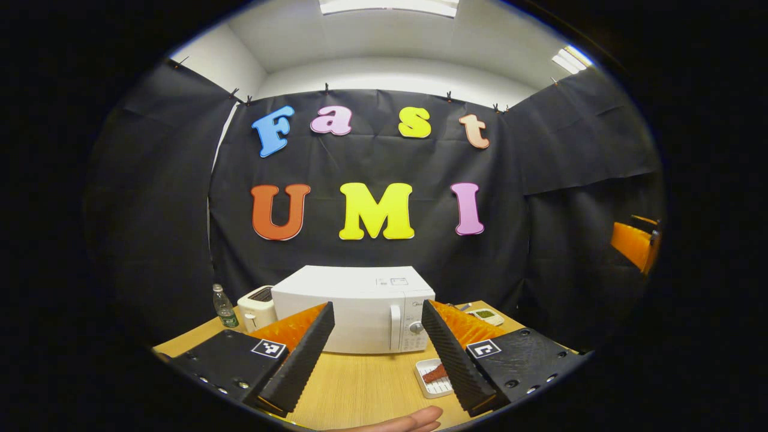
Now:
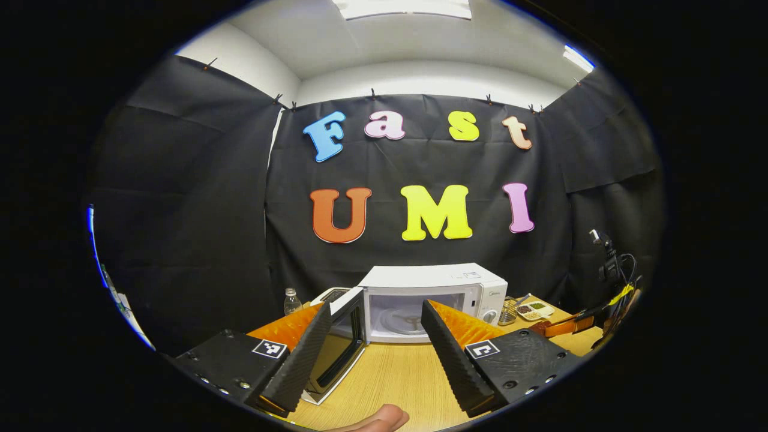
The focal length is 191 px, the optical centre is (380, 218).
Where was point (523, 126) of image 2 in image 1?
[482, 124]
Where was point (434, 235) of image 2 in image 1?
[373, 235]
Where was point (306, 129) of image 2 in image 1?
[254, 124]
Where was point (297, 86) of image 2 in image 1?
[261, 79]
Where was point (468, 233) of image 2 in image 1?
[409, 233]
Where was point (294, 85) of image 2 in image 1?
[258, 79]
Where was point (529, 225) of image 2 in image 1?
[478, 228]
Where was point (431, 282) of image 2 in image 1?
[355, 286]
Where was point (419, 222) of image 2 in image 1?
[357, 221]
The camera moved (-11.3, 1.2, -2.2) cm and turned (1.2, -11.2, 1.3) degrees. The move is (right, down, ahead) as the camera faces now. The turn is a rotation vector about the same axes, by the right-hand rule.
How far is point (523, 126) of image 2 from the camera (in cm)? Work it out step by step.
Match in image 1: (482, 124)
Lens distortion: too large to triangulate
Estimated depth ≈ 78.4 cm
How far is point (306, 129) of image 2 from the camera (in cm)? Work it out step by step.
Match in image 1: (254, 124)
Lens distortion: too large to triangulate
Estimated depth ≈ 93.6 cm
